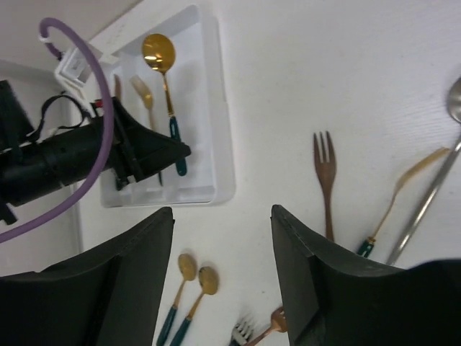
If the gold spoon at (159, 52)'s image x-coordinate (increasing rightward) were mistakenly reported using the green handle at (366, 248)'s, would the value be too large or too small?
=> Too large.
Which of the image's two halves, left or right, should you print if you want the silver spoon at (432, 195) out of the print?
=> Left.
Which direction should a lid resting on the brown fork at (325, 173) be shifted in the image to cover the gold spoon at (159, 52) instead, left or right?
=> Left.
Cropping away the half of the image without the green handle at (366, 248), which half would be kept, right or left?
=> Right.
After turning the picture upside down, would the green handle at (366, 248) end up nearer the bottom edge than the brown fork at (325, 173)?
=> No.
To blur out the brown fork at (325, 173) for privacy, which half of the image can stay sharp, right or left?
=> Left.
